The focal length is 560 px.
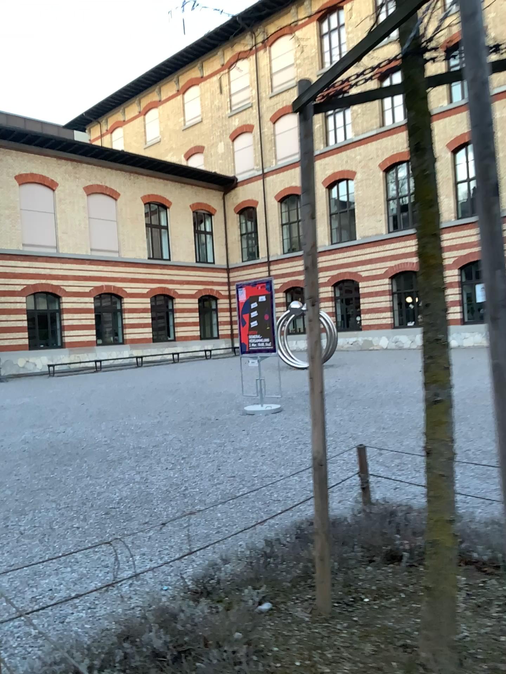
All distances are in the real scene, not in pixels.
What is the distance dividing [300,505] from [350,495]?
1.25 ft

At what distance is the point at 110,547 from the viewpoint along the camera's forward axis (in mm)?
4078

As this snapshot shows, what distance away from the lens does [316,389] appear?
265 cm

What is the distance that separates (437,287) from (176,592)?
6.57 feet

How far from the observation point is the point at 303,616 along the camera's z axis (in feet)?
8.60

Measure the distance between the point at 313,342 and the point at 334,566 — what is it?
142cm

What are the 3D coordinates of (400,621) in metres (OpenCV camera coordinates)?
(0.69, 1.35, 2.60)

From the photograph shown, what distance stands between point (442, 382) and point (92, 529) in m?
3.37

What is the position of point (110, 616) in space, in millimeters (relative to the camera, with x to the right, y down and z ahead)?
(-709, 1440, 2816)

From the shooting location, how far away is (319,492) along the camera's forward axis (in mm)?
2738

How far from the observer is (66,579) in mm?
3510

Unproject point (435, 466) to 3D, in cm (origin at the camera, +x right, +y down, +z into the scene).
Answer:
(72, 54, 220)

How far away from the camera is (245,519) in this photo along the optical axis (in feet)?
14.6

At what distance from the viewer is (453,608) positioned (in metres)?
2.27

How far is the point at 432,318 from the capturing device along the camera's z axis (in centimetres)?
208

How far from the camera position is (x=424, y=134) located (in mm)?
2141
